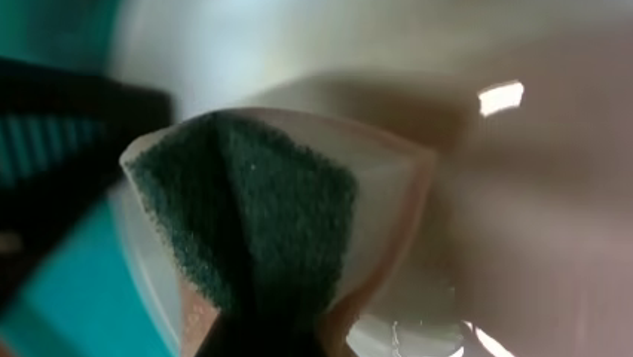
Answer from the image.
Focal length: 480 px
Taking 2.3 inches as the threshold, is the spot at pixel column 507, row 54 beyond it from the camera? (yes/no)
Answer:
Yes.
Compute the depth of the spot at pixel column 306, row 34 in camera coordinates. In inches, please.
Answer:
~5.4 inches.
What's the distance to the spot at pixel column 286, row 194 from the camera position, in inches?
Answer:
~3.1 inches.
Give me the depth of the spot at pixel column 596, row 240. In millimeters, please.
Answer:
~121 millimeters.
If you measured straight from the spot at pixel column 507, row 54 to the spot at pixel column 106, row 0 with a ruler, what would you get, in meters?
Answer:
~0.134 meters.
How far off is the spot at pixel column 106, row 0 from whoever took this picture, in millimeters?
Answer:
~164 millimeters.
